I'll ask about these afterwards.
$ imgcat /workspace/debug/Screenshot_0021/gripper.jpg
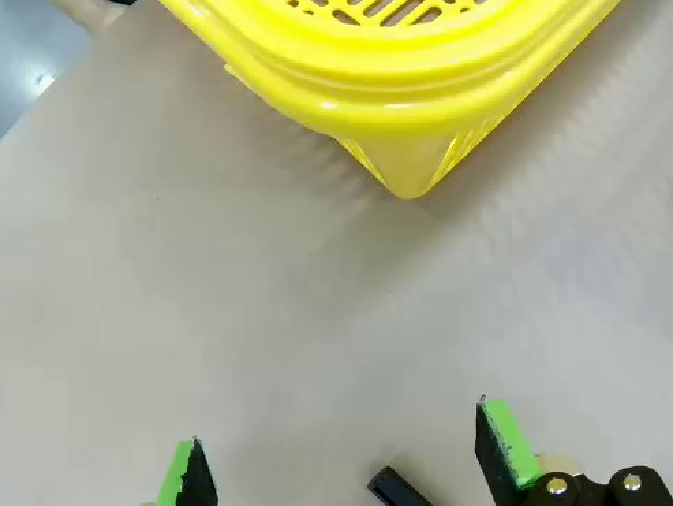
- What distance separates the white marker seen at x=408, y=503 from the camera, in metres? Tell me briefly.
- Somewhere near 0.215 metres.
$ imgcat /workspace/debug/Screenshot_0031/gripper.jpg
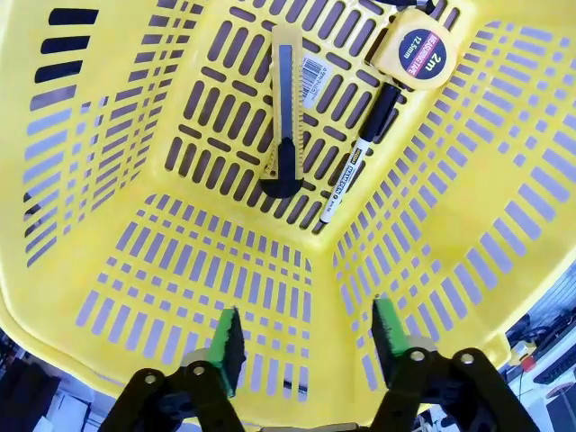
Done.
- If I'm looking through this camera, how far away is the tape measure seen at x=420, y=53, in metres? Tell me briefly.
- Roughly 0.204 metres from the viewpoint.
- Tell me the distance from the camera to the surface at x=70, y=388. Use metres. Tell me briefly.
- About 2.205 metres from the camera.
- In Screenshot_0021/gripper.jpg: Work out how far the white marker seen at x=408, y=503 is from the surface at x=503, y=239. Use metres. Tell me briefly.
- Just about 0.138 metres.
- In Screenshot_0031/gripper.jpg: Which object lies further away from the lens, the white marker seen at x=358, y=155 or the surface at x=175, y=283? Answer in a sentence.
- It would be the white marker seen at x=358, y=155.
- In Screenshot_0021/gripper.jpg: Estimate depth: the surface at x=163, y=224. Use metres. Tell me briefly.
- Looks like 0.267 metres.
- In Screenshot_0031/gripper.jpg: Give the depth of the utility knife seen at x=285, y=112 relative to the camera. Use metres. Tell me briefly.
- 0.247 metres.
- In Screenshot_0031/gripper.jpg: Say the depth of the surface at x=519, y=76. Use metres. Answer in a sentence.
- It's 0.155 metres away.
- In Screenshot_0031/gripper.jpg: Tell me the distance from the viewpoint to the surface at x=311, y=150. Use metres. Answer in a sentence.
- The surface at x=311, y=150 sits about 0.272 metres away.
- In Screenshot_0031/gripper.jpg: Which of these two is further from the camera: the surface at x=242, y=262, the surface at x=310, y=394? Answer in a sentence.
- The surface at x=242, y=262 sits farther back.
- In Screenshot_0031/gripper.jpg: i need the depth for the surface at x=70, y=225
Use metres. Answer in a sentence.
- The depth is 0.177 metres.
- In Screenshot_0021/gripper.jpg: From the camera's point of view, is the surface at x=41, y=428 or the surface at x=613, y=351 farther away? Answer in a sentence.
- The surface at x=41, y=428 sits farther back.
